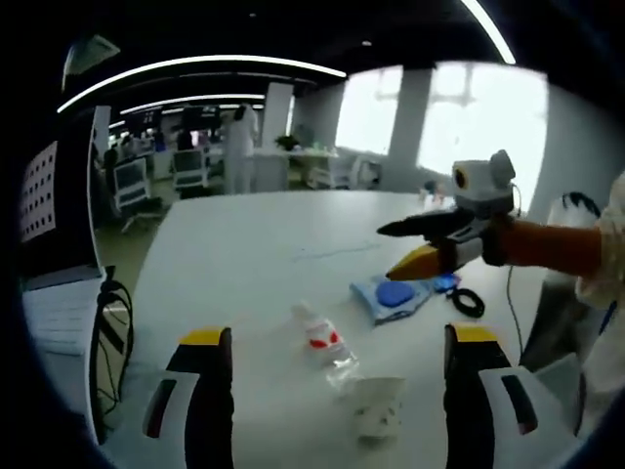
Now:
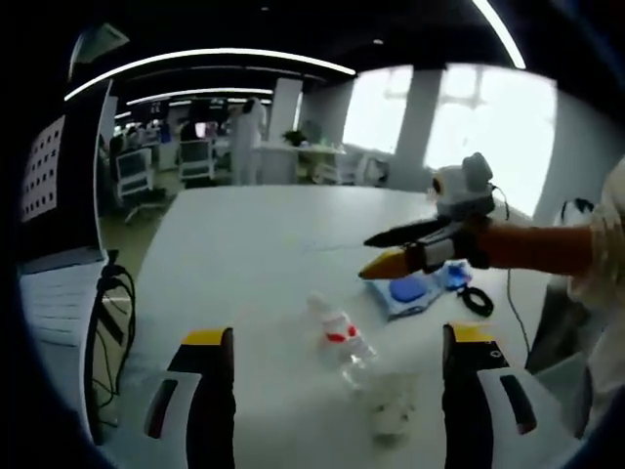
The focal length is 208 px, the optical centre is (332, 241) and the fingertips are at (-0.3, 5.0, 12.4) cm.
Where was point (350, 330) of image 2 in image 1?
[332, 337]
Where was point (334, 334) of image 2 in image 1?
[317, 341]
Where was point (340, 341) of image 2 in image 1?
[322, 347]
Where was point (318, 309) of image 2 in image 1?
[303, 316]
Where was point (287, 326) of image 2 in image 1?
[275, 334]
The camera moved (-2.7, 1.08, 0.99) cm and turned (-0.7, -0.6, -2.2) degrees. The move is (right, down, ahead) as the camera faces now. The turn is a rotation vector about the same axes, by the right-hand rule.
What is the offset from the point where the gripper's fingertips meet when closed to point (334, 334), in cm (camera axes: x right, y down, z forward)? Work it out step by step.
Match in image 1: (317, 341)
Lens distortion: too large to triangulate
Estimated depth ≈ 27.0 cm
Right of the camera ≈ 0.3 cm
Down from the camera ≈ 13.0 cm
From the fingertips = (right, down, depth) - fingertips = (0.3, 13.0, 27.0) - (-0.3, 5.0, 12.4) = (0.6, 8.0, 14.6) cm
Between the fingers? no
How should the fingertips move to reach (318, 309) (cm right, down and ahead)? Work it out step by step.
Match in image 1: (303, 316)
Lens distortion: too large to triangulate
Estimated depth ≈ 32.1 cm
Right of the camera ≈ -2.1 cm
Down from the camera ≈ 10.9 cm
From the fingertips = (right, down, depth) - fingertips = (-2.1, 10.9, 32.1) - (-0.3, 5.0, 12.4) = (-1.8, 5.9, 19.7) cm
Between the fingers? no
